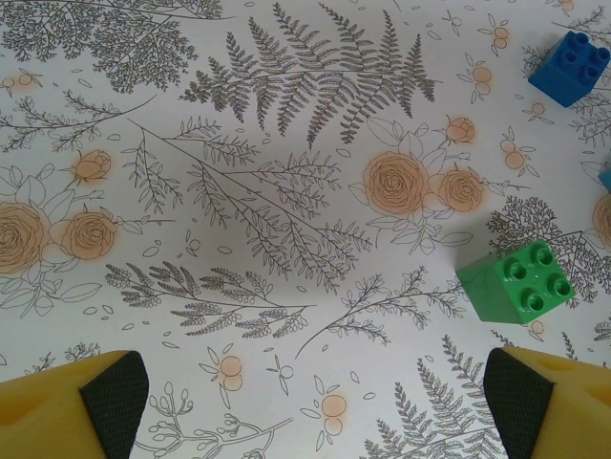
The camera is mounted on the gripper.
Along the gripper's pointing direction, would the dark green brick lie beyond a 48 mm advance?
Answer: Yes
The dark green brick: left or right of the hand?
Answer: Right
